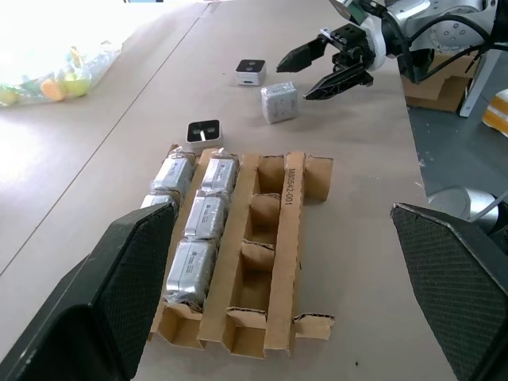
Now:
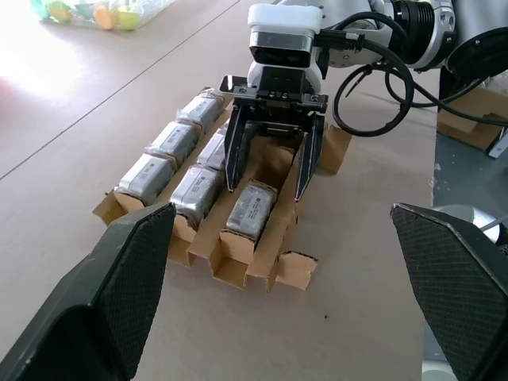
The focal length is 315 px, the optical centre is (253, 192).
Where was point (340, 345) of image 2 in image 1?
out of view
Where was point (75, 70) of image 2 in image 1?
[35, 153]
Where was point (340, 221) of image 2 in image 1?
[344, 254]
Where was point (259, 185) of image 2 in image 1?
[254, 245]
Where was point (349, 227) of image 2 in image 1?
[354, 258]
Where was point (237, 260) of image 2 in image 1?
[251, 327]
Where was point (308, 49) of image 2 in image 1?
moved
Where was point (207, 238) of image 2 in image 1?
[215, 319]
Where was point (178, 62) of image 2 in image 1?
[138, 119]
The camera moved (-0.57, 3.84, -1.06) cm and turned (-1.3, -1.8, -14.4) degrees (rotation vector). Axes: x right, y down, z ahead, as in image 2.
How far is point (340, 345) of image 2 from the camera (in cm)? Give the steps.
Same point in image 1: out of view, so can't triangulate
Depth: about 19.9 cm
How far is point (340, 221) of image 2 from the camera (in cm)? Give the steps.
Same point in image 1: (344, 254)
Lens distortion: small
With the camera's turn undone = (344, 254) rotated by (1.3, 1.8, 14.4) degrees = (337, 269)
Disparity in y = 269 - 221 = 48 px
Pixels from centre = 269 - 192 = 77 px
Depth = (focal length * move down - pixels from centre * move ahead) / disparity = (315 * 3.84 - 77 * (-1.06)) / 48 = (1209.6 - (-81.62)) / 48 = 1291.22 / 48 = 26.9 cm
